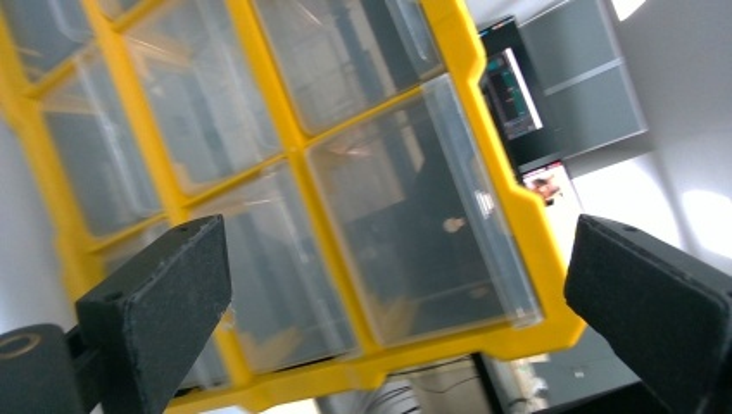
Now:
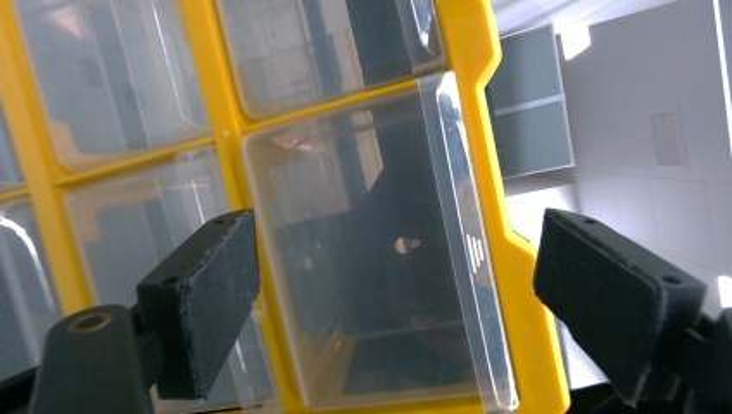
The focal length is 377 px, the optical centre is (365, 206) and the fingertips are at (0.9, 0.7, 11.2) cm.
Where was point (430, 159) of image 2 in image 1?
[441, 144]
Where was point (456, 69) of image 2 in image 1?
[451, 72]
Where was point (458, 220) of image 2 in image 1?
[467, 182]
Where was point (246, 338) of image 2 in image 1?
[332, 315]
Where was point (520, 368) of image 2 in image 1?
[540, 289]
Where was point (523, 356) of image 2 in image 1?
[541, 279]
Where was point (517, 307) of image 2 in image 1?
[528, 242]
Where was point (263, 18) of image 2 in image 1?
[303, 50]
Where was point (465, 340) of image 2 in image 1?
[490, 277]
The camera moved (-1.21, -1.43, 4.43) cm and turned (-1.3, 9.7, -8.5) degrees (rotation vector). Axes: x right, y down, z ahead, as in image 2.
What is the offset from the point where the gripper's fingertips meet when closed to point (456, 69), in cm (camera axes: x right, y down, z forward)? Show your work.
Match in image 1: (451, 72)
Lens distortion: small
With the camera's turn undone = (451, 72) rotated by (1.3, -9.7, 8.5) degrees = (405, 75)
Shift in x = 405 - 456 = -51 px
Pixels from centre = 405 - 365 = 40 px
Depth = (focal length * move right - pixels from centre * move ahead) / shift = (377 * (-1.21) - 40 * 4.43) / (-51) = (-456.17 - 177.2) / (-51) = -633.37 / (-51) = 12.4 cm
Right of the camera = (x - centre x) * depth / focal length = (456 - 365) * 12.4 / 377 = 3.0 cm
Down from the camera = (y - centre y) * depth / focal length = (69 - 206) * 12.4 / 377 = -4.5 cm
From the fingertips = (right, down, depth) - fingertips = (3.0, -4.5, 12.4) - (0.9, 0.7, 11.2) = (2.1, -5.2, 1.2) cm
Between the fingers? no
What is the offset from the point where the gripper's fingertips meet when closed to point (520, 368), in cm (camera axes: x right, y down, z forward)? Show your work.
Match in image 1: (540, 289)
Lens distortion: small
With the camera's turn undone = (540, 289) rotated by (1.3, -9.7, 8.5) degrees = (455, 294)
Shift in y = 294 - 368 = -74 px
Pixels from centre = 294 - 206 = 88 px
Depth = (focal length * move down - pixels from centre * move ahead) / shift = (377 * (-1.43) - 88 * 4.43) / (-74) = (-539.11 - 389.84) / (-74) = -928.95 / (-74) = 12.6 cm
Right of the camera = (x - centre x) * depth / focal length = (520 - 365) * 12.6 / 377 = 5.2 cm
Down from the camera = (y - centre y) * depth / focal length = (368 - 206) * 12.6 / 377 = 5.4 cm
From the fingertips = (right, down, depth) - fingertips = (5.2, 5.4, 12.6) - (0.9, 0.7, 11.2) = (4.3, 4.7, 1.4) cm
Between the fingers? no
